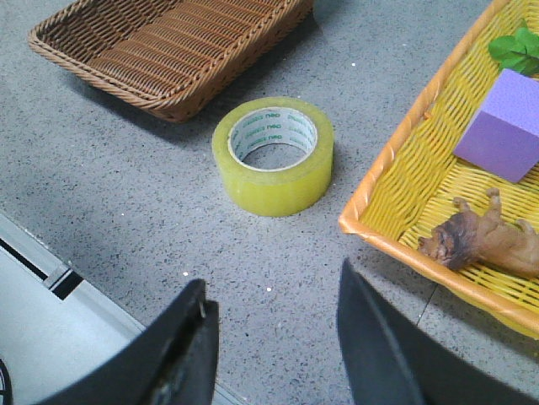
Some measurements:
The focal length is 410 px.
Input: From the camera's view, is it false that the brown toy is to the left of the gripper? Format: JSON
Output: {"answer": "yes"}
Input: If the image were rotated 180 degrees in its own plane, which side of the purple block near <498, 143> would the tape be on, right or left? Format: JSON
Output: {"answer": "right"}
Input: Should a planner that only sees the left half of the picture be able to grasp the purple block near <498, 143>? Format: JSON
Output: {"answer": "no"}
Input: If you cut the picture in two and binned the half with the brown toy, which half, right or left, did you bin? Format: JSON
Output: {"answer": "right"}
